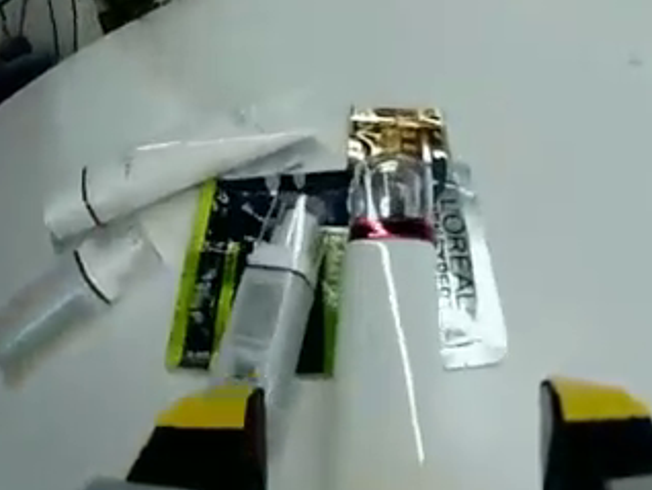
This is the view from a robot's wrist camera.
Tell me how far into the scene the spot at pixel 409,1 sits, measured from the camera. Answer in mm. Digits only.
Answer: 389
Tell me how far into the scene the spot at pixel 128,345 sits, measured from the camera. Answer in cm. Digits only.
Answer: 20.4
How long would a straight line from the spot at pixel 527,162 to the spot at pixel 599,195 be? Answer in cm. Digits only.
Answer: 5.0
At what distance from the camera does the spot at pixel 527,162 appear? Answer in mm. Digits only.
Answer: 240
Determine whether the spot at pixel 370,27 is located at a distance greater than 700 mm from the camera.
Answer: No.
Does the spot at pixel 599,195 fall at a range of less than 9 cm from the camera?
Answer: No.
